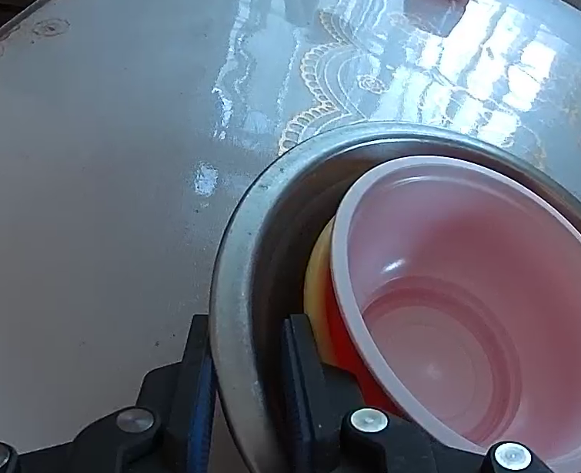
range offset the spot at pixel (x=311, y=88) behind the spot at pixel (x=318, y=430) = 20 centimeters
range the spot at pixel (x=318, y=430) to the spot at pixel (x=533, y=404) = 12 centimeters
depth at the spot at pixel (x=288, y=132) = 25 centimeters
